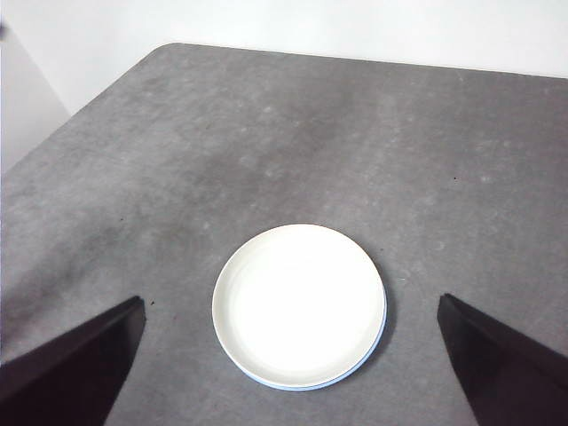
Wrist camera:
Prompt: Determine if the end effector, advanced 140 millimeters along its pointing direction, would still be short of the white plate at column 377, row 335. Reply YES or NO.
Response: YES

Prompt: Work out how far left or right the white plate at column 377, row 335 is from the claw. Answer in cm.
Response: Right 9.3 centimeters

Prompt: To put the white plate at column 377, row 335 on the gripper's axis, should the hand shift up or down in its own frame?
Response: Down

